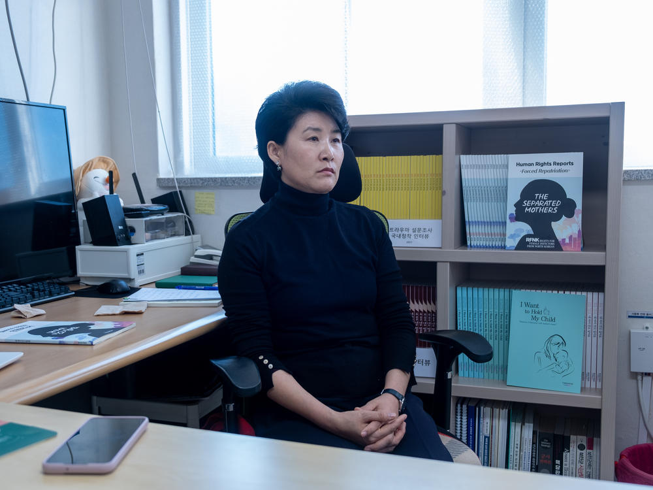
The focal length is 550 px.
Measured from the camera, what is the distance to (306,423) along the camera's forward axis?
124cm

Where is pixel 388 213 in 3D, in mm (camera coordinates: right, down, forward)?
(211, -106, 1872)

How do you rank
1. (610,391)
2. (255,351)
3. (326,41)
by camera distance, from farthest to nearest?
(326,41) > (610,391) > (255,351)

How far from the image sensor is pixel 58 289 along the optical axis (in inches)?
67.2

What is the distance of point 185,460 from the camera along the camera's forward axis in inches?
24.8

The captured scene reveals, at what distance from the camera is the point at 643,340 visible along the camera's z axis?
1860 millimetres

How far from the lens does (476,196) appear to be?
5.84 ft

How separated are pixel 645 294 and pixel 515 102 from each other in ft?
2.74

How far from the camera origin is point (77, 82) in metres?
2.35

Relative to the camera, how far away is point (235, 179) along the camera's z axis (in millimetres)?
2363

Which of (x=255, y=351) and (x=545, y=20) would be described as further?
(x=545, y=20)

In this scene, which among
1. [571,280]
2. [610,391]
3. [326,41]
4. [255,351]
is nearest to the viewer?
[255,351]

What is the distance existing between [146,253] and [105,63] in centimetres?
110

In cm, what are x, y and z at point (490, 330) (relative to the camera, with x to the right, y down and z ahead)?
(54, 28, 179)

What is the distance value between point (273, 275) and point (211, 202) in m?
1.16

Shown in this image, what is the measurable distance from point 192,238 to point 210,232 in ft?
0.50

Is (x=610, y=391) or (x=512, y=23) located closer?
(x=610, y=391)

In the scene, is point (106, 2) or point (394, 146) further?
point (106, 2)

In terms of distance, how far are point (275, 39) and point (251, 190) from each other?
2.22 ft

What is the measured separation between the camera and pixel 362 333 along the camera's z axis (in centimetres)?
140

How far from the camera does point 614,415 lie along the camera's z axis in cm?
161

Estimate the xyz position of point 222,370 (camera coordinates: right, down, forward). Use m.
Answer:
(-0.21, 0.26, 1.12)

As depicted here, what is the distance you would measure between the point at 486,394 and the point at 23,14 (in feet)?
7.02
